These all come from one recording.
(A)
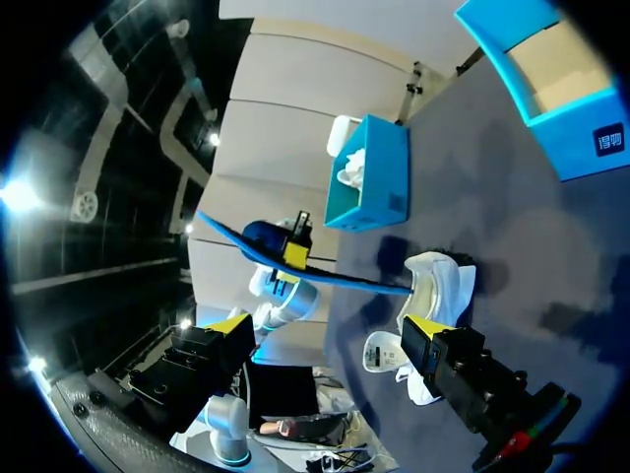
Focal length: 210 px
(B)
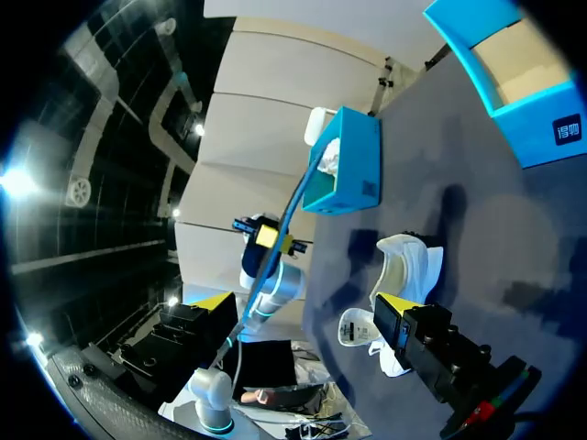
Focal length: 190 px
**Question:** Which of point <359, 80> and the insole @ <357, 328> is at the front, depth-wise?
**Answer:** The insole @ <357, 328>

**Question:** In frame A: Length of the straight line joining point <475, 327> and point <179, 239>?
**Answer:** 6.38 metres

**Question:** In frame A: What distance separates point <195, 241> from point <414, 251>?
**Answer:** 1.75 metres

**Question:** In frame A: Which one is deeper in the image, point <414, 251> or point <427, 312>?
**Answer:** Point <414, 251>

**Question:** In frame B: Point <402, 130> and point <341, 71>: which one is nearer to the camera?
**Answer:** Point <402, 130>

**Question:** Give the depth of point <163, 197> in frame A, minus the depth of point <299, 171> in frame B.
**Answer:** 1.81 metres

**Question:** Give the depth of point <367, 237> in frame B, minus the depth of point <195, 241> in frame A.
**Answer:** -0.99 metres

